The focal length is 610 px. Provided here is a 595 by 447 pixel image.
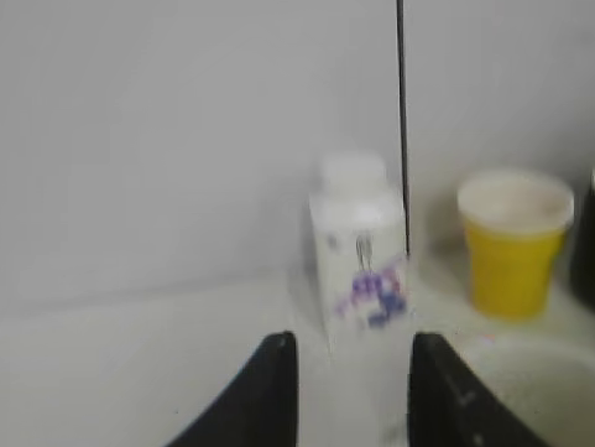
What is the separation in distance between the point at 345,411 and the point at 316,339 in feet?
0.22

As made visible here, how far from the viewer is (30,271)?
45.1 cm

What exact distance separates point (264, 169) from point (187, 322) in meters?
0.12

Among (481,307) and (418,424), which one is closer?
(418,424)

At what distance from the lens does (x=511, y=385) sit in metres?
0.26

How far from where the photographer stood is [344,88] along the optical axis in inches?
16.16

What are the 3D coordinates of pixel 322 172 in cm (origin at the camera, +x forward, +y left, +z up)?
(36.8, -1.5, 3.1)

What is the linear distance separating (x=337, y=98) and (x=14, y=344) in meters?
0.28

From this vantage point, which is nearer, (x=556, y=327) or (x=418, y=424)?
(x=418, y=424)

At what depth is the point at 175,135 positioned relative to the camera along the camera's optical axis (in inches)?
16.26

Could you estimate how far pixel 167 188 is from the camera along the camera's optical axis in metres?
0.43

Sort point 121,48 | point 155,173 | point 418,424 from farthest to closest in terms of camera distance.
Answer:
point 155,173
point 121,48
point 418,424

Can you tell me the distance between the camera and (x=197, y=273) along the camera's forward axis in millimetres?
467

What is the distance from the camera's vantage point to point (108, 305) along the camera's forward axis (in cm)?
46.6

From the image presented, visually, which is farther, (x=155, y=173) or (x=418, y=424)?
(x=155, y=173)

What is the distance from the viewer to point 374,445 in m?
0.33

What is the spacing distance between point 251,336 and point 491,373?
0.20m

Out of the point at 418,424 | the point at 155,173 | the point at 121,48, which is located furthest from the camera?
the point at 155,173

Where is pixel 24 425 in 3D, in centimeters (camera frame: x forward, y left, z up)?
(36.8, 15.7, -11.7)

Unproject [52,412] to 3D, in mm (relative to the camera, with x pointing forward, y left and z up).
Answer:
(375, 144, -112)

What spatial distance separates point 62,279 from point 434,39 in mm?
314

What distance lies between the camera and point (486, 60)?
16.25 inches

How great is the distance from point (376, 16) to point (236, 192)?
15.4 cm
